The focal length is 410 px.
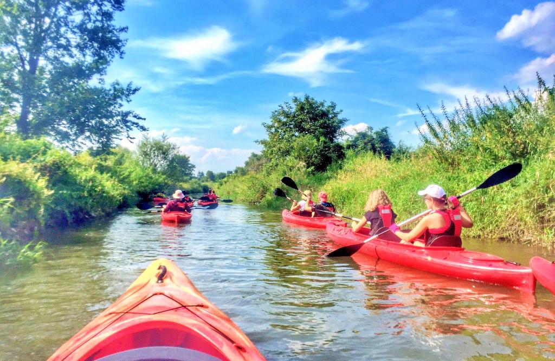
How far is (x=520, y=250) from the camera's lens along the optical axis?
24.5 ft

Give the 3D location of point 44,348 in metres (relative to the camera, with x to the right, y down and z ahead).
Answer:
(-1.90, 1.37, 3.39)

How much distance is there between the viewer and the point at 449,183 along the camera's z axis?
966cm

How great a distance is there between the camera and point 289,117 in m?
26.2

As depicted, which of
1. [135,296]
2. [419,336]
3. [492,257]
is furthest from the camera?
[492,257]

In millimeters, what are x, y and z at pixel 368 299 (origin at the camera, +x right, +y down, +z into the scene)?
(1062, 1383, 4820)

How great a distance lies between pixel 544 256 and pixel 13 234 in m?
9.42

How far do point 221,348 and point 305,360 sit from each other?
4.12 ft

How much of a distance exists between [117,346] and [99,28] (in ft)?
65.4

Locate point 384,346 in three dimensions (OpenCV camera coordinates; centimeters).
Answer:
(89, 138, 345)

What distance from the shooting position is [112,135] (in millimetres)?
19625

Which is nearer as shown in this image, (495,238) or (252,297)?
(252,297)

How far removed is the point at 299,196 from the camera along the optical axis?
68.8 ft

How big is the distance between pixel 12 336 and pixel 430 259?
5.08 m

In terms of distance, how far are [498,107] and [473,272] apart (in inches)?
244

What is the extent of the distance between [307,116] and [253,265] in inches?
770

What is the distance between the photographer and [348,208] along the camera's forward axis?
14531 millimetres

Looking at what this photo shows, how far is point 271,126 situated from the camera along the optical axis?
88.8 feet

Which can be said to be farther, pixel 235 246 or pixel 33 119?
pixel 33 119

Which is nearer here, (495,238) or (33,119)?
(495,238)

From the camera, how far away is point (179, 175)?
144 feet

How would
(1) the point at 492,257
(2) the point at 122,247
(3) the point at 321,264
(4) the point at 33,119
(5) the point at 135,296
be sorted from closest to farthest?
(5) the point at 135,296, (1) the point at 492,257, (3) the point at 321,264, (2) the point at 122,247, (4) the point at 33,119

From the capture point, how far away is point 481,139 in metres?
9.83
